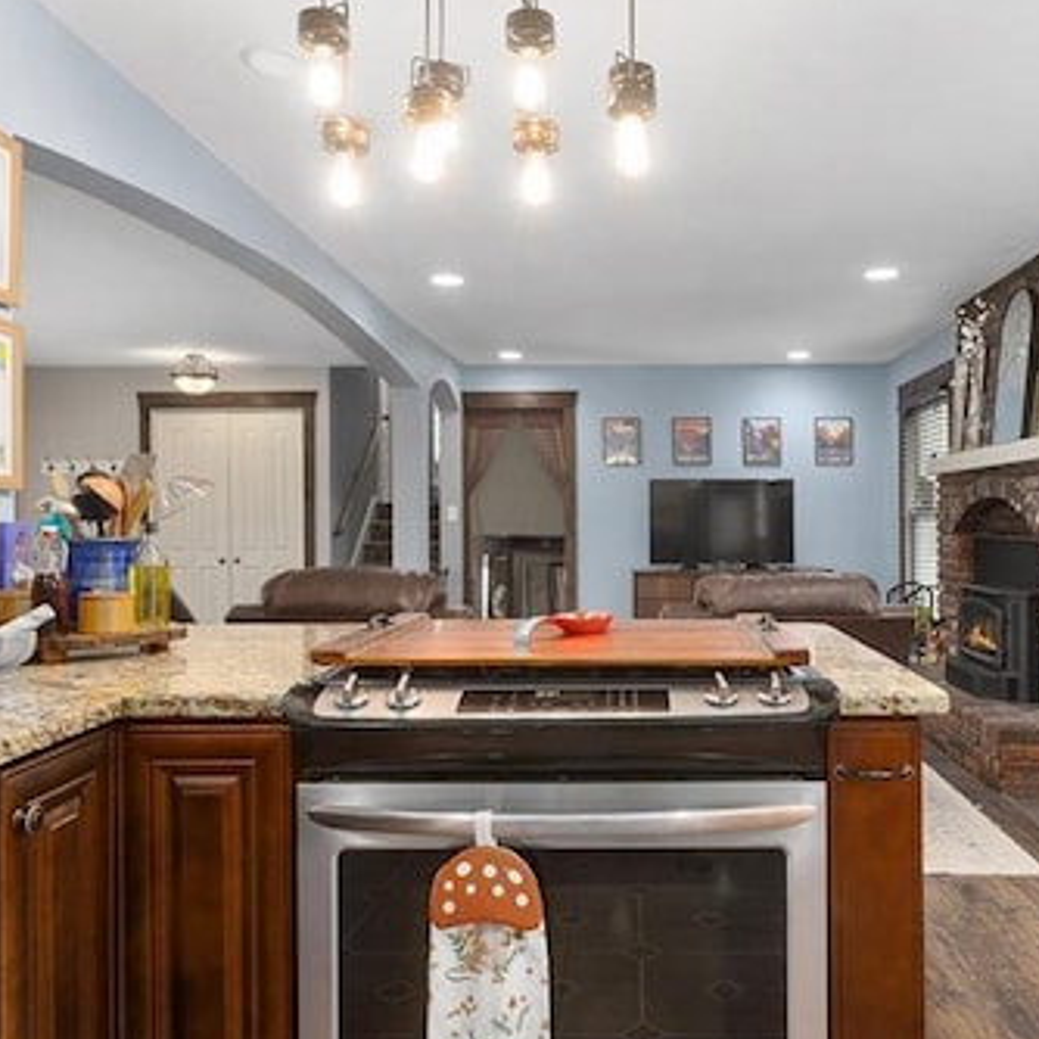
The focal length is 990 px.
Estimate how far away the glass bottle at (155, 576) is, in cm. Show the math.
Edges: (151, 524), (151, 628)
Real size ≈ 21.4 cm
Apparent size = 628 - 524 = 104 px
Distance from the camera = focal length × real size / apparent size = 990 × 21.4 / 104 = 203.7 cm
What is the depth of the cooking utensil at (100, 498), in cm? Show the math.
Edges: (97, 468), (97, 536)
Real size ≈ 13.8 cm
Apparent size = 536 - 468 = 68 px
Distance from the camera = focal length × real size / apparent size = 990 × 13.8 / 68 = 200.9 cm
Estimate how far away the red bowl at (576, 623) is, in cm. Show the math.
Edges: (548, 623), (612, 623)
Real size ≈ 12.0 cm
Apparent size = 612 - 548 = 64 px
Distance from the camera = focal length × real size / apparent size = 990 × 12.0 / 64 = 185.6 cm
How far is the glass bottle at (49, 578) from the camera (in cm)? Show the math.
Edges: (47, 523), (54, 632)
Real size ≈ 21.0 cm
Apparent size = √((54 - 47)² + (632 - 523)²) = 109 px
Distance from the camera = focal length × real size / apparent size = 990 × 21.0 / 109 = 190.7 cm
